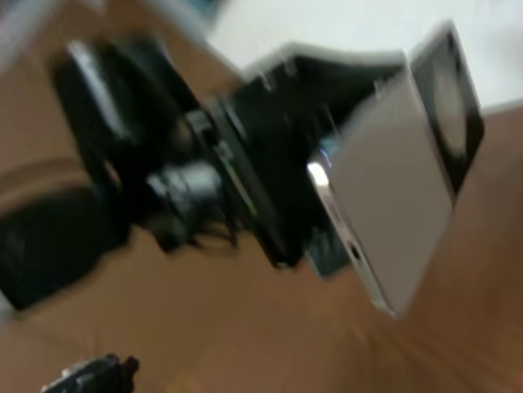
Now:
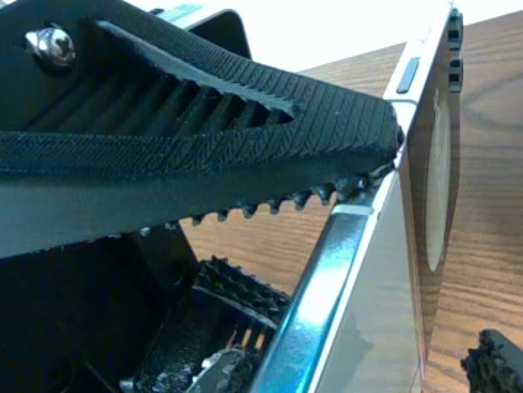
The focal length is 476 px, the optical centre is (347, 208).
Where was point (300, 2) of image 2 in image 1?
[469, 60]
